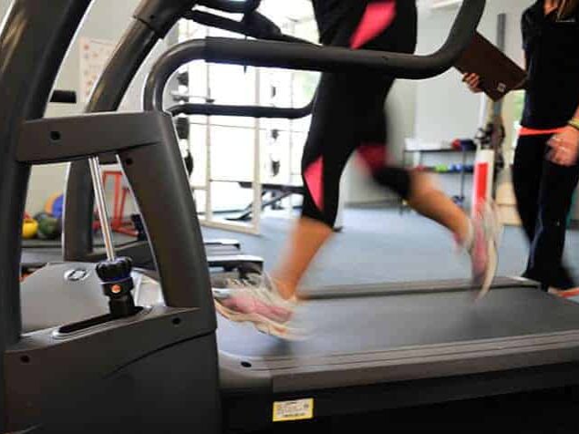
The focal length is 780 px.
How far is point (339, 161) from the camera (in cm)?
302.8
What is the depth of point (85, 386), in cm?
237.7
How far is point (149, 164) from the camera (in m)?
2.400
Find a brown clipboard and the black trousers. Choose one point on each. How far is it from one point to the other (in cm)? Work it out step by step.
Brown clipboard: at (491, 68), depth ≈ 370.6 cm
Black trousers: at (546, 208), depth ≈ 367.4 cm
Offset in the image plane ≈ 71.3 cm
Depth offset = 370.6 - 367.4 = 3.2 cm
Distance = √(offset in the image plane² + depth offset²) = √(71.3² + 3.2²) = 71.4 cm
